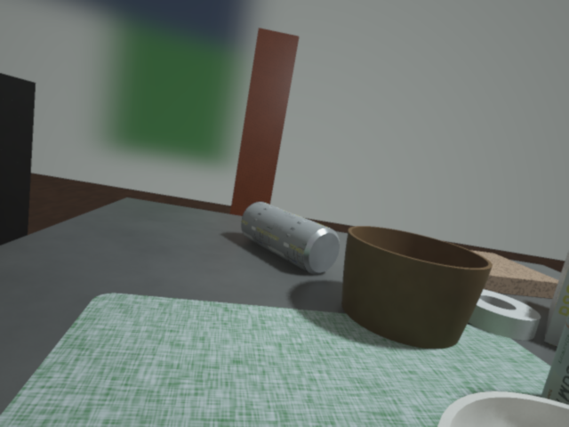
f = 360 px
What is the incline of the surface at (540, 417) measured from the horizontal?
82°
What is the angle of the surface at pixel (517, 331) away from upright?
0°
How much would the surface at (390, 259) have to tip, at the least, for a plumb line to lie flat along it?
3°
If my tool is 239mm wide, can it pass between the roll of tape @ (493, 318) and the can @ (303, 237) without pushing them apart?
no
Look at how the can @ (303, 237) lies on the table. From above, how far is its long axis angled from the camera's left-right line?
52°
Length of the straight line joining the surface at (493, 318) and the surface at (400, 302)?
119mm
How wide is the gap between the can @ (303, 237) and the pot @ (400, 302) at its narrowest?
40mm
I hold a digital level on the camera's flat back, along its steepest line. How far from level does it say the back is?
80°
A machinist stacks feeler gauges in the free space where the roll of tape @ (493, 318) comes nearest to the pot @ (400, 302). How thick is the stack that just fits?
19mm
